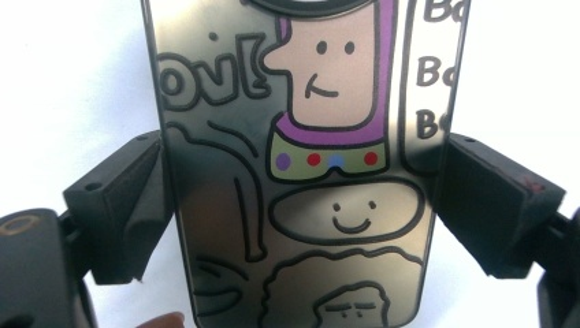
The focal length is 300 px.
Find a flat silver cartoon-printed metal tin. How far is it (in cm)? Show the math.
Position in the image: (301, 170)
Endpoints: (170, 163), (441, 163)
Apparent span = 441 - 170 = 271 px
Real span ≈ 6.8 cm
Depth = focal length × real span / apparent span = 300 × 6.8 / 271 = 7.5 cm
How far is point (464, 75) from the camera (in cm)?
12.5
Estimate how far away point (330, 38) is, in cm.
6.3
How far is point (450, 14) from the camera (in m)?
0.064
